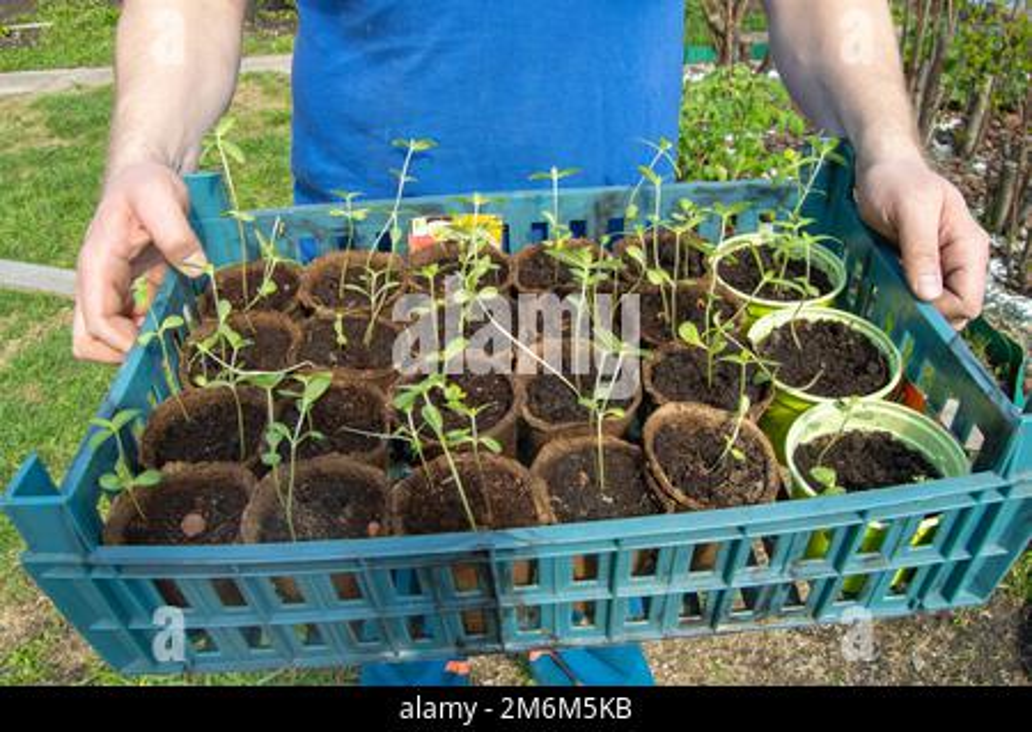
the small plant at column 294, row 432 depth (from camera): 24.9 in
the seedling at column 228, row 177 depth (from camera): 27.5 in
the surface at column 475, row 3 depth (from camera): 26.9 in
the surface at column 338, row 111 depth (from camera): 28.7 in
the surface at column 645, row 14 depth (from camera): 27.9 in
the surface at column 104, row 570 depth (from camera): 19.9 in
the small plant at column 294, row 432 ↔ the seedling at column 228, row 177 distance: 6.9 in
